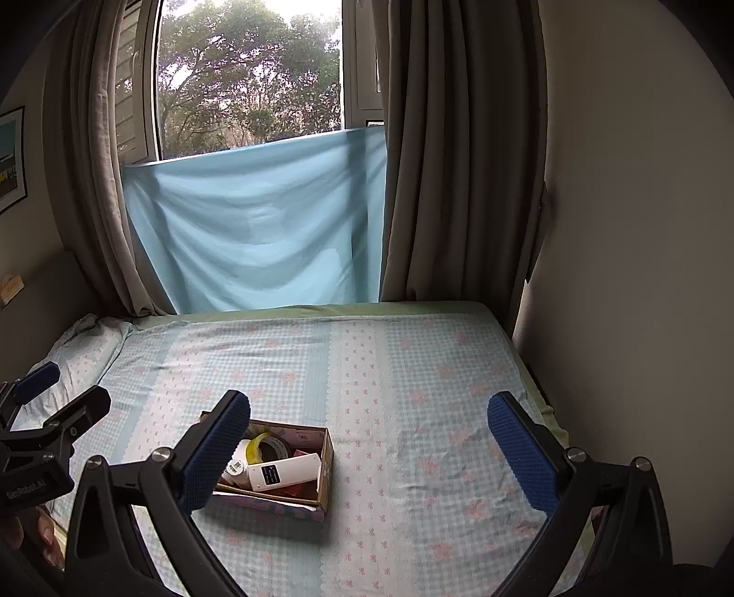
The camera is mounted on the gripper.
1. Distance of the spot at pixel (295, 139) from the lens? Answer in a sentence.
The depth is 896 mm.
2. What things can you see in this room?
There is a bed with a patterned cover, an open box of small items, a window with curtains and a light blue cloth, part of a framed picture, and black gripper parts with blue pads.
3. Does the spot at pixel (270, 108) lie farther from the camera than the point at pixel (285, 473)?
Yes.
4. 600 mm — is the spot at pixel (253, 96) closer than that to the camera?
No.
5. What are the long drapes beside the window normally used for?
They are curtains, normally drawn across a window to block light and give privacy.
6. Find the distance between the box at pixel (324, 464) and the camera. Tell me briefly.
Roughly 479 mm from the viewpoint.
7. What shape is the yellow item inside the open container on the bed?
It is round, like a ring.
